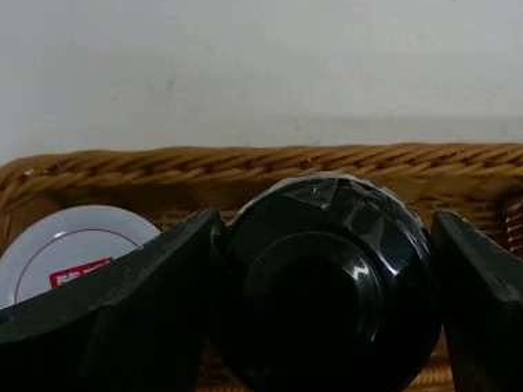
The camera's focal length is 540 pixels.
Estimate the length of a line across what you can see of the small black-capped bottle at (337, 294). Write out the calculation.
Actual size ≈ 5.0 cm
Edge pixels: (210, 311), (433, 283)
Apparent size = √((433 − 210)² + (311 − 283)²) = 225 px
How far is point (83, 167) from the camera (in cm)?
23.1
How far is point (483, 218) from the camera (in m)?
0.31
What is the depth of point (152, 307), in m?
0.09
